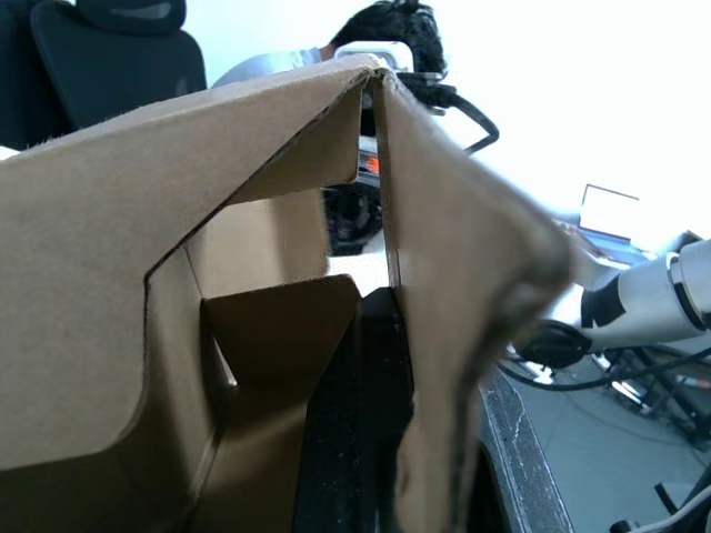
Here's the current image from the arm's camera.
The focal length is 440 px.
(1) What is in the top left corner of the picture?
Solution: It is a black office chair with a headrest.
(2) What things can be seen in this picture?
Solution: An open cardboard box, a dark chair, a person with dark hair, a laptop, a white and black robot arm, and some cables.
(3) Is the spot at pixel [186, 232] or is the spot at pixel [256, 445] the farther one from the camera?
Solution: spot at pixel [256, 445]
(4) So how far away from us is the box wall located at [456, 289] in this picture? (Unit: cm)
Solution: 5.9
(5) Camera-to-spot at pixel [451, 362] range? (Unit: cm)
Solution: 5.8
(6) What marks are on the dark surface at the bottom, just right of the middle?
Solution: It has pale scuffs and scratches along it.
